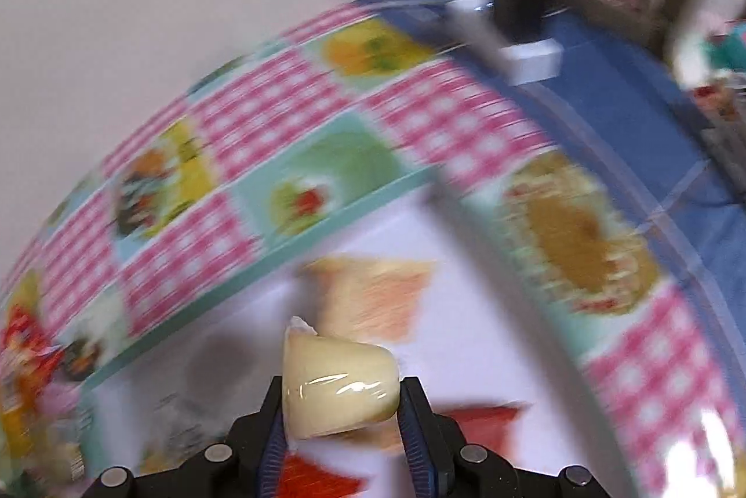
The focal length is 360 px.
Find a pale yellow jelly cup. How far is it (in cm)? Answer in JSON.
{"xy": [339, 385], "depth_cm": 10.3}
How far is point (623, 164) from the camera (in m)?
0.185
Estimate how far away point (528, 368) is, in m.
0.166
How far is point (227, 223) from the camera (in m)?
0.252
